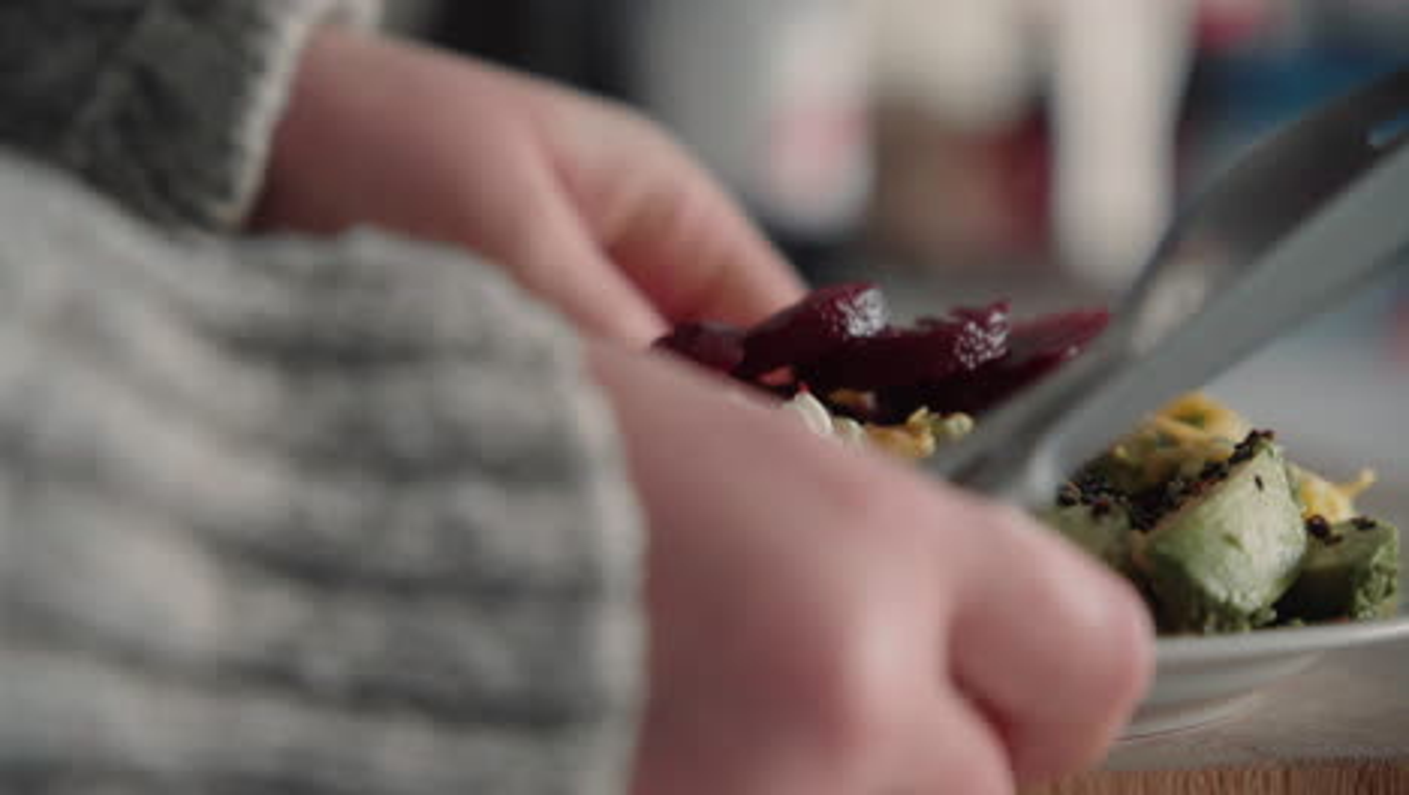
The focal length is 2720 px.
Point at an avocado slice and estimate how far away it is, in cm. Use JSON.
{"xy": [1226, 546], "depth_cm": 45.2}
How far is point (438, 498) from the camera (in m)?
0.326
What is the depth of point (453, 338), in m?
0.334
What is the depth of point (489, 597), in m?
0.324
